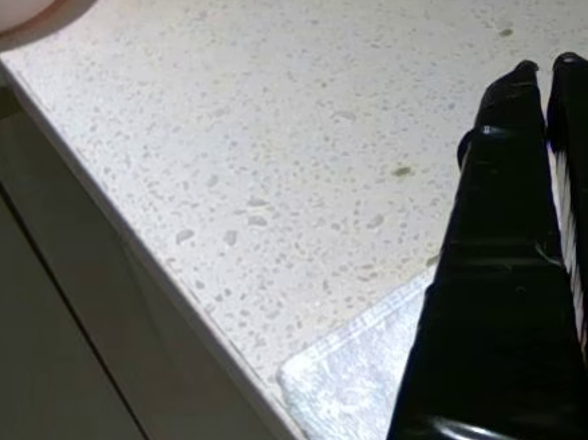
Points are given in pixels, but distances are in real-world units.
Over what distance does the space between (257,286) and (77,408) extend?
0.446 meters

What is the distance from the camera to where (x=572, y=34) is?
45.4 centimetres

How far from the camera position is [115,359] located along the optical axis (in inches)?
30.30

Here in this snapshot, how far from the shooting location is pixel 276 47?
1.581ft

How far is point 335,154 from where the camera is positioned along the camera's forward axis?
42.2 cm

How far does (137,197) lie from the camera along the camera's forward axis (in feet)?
1.394

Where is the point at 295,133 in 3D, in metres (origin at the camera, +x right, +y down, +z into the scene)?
(0.002, -0.043, 0.436)

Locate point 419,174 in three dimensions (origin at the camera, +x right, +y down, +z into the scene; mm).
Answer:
(59, -21, 405)

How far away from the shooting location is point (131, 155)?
1.452 ft

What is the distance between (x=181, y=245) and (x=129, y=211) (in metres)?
0.034

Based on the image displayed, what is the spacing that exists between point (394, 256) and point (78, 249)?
353mm

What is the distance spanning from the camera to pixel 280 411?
338 millimetres

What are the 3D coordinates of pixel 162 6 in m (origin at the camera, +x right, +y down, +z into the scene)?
(-0.074, -0.124, 0.519)

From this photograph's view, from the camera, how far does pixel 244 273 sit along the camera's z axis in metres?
0.386

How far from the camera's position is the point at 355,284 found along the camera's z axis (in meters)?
0.372
